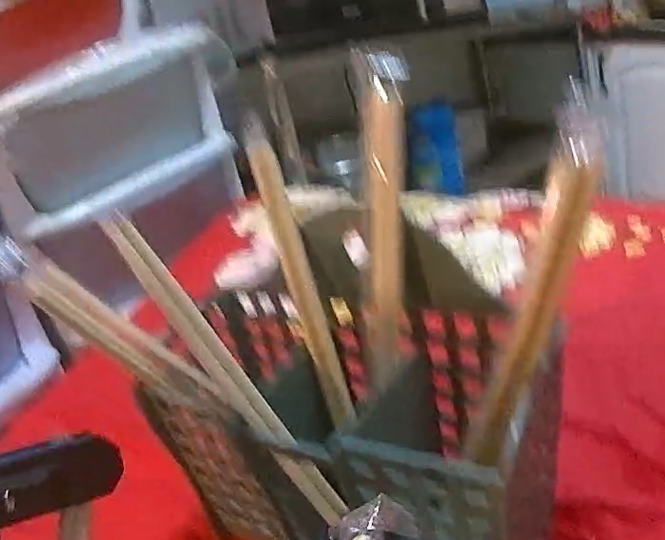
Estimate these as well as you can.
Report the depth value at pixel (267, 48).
The camera is 33.9 in from pixel (267, 48).

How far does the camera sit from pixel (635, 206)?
Around 21.3 in.

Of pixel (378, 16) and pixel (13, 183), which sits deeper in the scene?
Pixel (378, 16) is deeper.

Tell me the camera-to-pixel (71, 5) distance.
I'd estimate 26.0 in.

